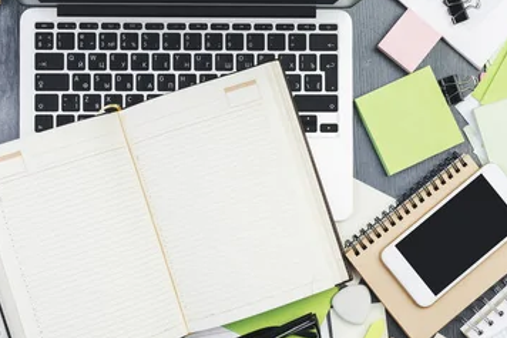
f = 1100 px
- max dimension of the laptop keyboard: 27.5 centimetres
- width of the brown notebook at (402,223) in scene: 11.4 centimetres
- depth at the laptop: 101.2 centimetres
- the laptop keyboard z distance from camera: 101.1 centimetres
